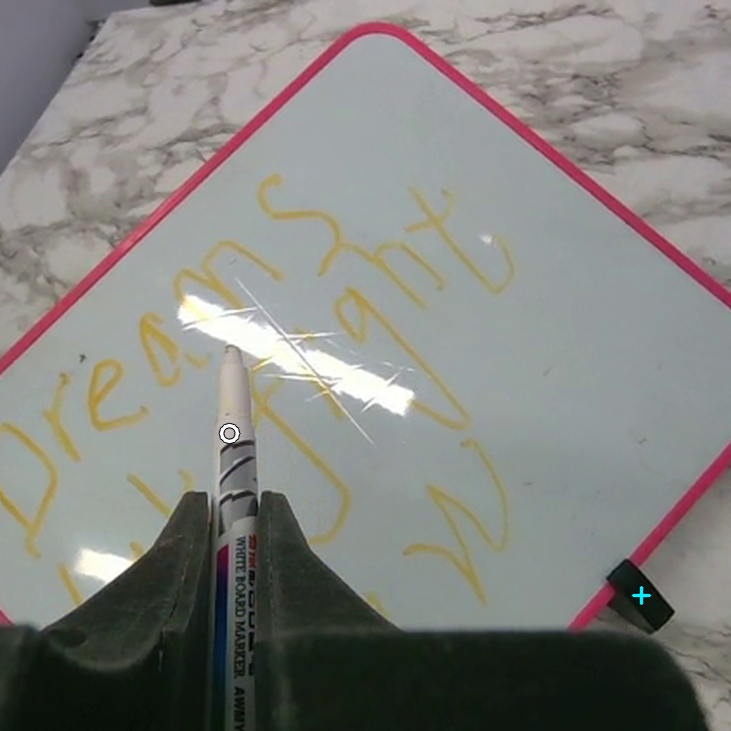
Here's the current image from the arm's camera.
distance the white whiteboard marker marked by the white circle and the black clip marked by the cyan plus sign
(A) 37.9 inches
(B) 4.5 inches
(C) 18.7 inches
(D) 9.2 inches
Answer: D
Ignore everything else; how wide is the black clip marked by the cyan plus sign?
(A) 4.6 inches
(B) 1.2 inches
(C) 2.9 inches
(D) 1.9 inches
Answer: B
